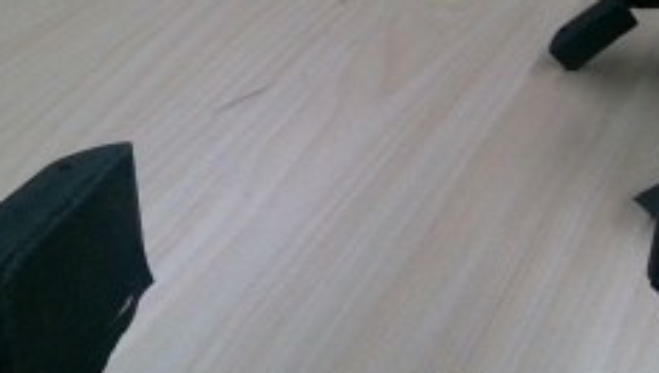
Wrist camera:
1. What is the distance between the camera and the point at (318, 55)?
(A) 17.6 centimeters
(B) 31.5 centimeters
(C) 9.8 centimeters
(D) 56.5 centimeters
(B) 31.5 centimeters
2. Camera-to-point at (518, 187) range?
(A) 37.5 centimeters
(B) 26.5 centimeters
(B) 26.5 centimeters
3. what is distance of the point at (499, 117) to the camera
(A) 14.3 centimeters
(B) 29.0 centimeters
(B) 29.0 centimeters
